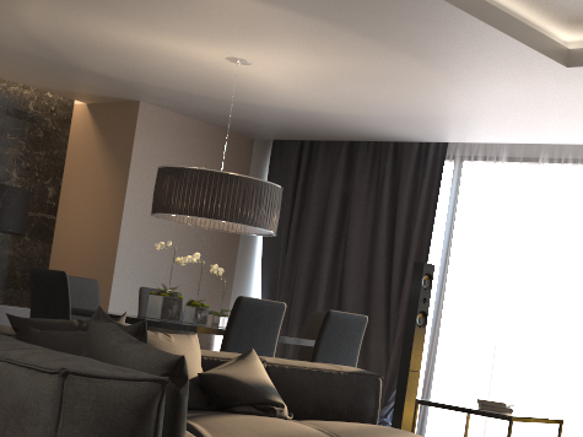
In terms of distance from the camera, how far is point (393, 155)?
9520mm

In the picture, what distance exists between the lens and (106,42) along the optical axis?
7.48 m

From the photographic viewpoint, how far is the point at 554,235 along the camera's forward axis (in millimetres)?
8510

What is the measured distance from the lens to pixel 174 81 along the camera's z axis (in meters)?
8.34

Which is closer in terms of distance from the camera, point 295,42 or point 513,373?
point 295,42

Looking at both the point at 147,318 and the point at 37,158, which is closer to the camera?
the point at 147,318

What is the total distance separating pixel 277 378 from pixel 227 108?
173 inches

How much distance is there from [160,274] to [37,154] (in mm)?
1476

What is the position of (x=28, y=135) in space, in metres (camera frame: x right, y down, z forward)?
(-2.19, -0.69, 9.81)

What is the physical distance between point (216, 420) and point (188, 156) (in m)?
5.73

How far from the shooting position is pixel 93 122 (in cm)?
982

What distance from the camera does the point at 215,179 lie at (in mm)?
6848

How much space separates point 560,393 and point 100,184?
425 cm

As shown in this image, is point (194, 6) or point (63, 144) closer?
point (194, 6)

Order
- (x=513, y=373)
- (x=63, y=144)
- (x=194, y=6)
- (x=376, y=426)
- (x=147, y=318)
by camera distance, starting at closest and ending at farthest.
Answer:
(x=376, y=426)
(x=194, y=6)
(x=147, y=318)
(x=513, y=373)
(x=63, y=144)

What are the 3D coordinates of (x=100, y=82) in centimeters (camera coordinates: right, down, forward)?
(-145, -104, 890)

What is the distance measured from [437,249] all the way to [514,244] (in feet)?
2.45

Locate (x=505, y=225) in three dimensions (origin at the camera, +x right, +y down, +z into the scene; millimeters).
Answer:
(1770, 47, 8887)

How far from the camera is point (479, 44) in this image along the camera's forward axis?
5.91 m

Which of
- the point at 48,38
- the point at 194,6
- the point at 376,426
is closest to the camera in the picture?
the point at 376,426

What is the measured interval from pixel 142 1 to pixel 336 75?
145 centimetres

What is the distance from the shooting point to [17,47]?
26.6 feet

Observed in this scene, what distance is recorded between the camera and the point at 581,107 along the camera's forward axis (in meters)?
6.88
